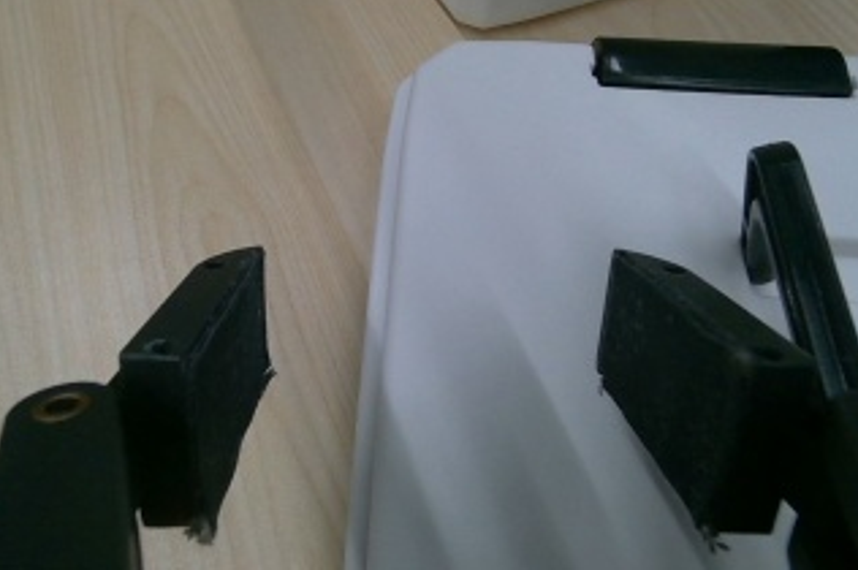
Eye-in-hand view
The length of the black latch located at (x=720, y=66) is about 68 mm.
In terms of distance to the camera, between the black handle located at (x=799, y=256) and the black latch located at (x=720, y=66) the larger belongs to the black latch.
